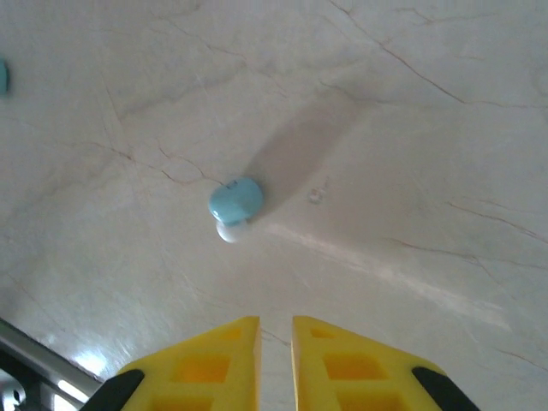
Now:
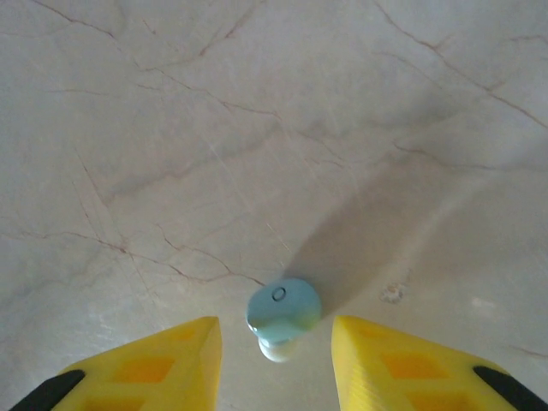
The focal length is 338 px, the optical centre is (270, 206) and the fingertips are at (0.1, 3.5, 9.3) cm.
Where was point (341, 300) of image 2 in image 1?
[279, 201]
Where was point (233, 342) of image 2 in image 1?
[201, 234]
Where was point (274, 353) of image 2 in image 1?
[226, 234]
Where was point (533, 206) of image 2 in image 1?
[408, 131]
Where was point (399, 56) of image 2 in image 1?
[326, 17]
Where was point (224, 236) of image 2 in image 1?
[202, 148]
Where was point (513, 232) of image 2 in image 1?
[395, 150]
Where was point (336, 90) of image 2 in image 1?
[284, 39]
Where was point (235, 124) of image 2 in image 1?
[215, 62]
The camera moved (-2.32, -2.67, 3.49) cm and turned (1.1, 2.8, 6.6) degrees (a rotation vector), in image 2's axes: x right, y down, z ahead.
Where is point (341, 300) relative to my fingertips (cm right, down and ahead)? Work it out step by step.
Match in image 1: (279, 201)
Lens distortion: small
Without the rotation = (279, 201) rotated by (-1.1, -2.8, -6.6) degrees = (262, 207)
Disparity in y = 207 - 300 = -93 px
Pixels from centre = 207 - 206 = 1 px
Depth = (focal length · move down - pixels from centre · move ahead) / disparity = (338 · (-2.67) - 1 · 3.49) / (-93) = (-902.46 - 3.49) / (-93) = -905.95 / (-93) = 9.7 cm
Right of the camera = (x - centre x) · depth / focal length = (341 - 270) · 9.7 / 338 = 2.0 cm
Down from the camera = (y - centre y) · depth / focal length = (300 - 206) · 9.7 / 338 = 2.7 cm
Offset = (right, down, depth) - fingertips = (2.0, 2.7, 9.7) - (0.1, 3.5, 9.3) = (1.9, -0.8, 0.4) cm
Would closing now pinch that exact spot? maybe
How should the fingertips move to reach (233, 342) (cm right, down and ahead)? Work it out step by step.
Match in image 1: (201, 234)
Lens distortion: small
Without the rotation = (201, 234) rotated by (-1.1, -2.8, -6.6) degrees = (188, 250)
Disparity in y = 250 - 342 = -92 px
Pixels from centre = 250 - 206 = 44 px
Depth = (focal length · move down - pixels from centre · move ahead) / disparity = (338 · (-2.67) - 44 · 3.49) / (-92) = (-902.46 - 153.56) / (-92) = -1056.02 / (-92) = 11.5 cm
Right of the camera = (x - centre x) · depth / focal length = (233 - 270) · 11.5 / 338 = -1.3 cm
Down from the camera = (y - centre y) · depth / focal length = (342 - 206) · 11.5 / 338 = 4.6 cm
Offset = (right, down, depth) - fingertips = (-1.3, 4.6, 11.5) - (0.1, 3.5, 9.3) = (-1.4, 1.1, 2.2) cm
Would closing now pinch that exact spot? no
